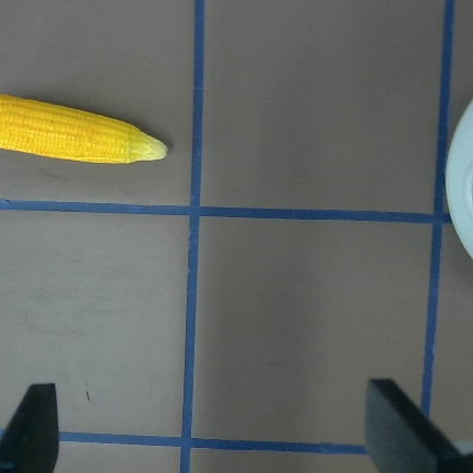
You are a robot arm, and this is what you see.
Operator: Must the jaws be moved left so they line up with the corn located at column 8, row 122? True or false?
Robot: true
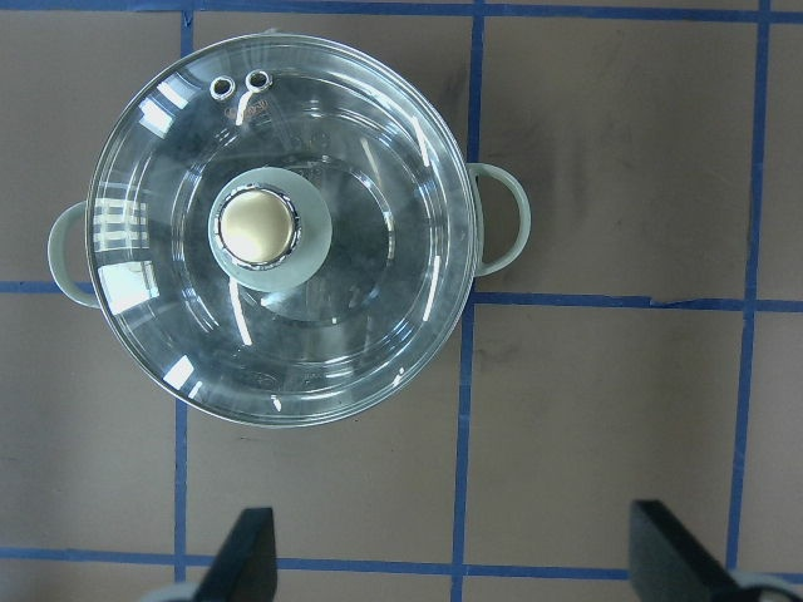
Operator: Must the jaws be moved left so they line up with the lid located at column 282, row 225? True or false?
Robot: true
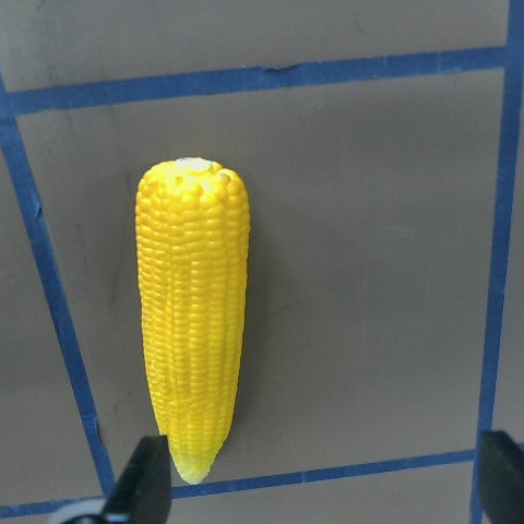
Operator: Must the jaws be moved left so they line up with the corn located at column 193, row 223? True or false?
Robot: true
